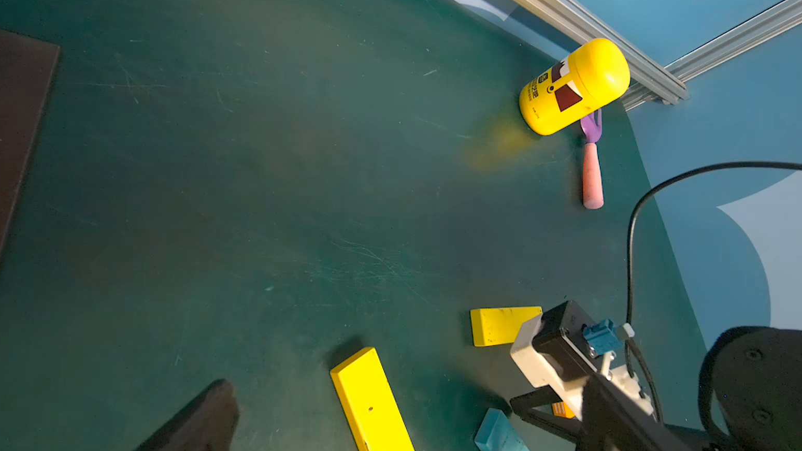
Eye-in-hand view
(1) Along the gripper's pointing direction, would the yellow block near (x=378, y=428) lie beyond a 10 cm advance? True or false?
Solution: False
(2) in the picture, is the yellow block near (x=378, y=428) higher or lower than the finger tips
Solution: The yellow block near (x=378, y=428) is lower in the picture.
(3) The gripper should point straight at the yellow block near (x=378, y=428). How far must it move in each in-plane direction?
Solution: I'd say 1.9 cm to the left and 14.2 cm down.
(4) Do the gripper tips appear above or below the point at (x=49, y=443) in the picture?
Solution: The gripper tips appear above the point at (x=49, y=443) in the picture.
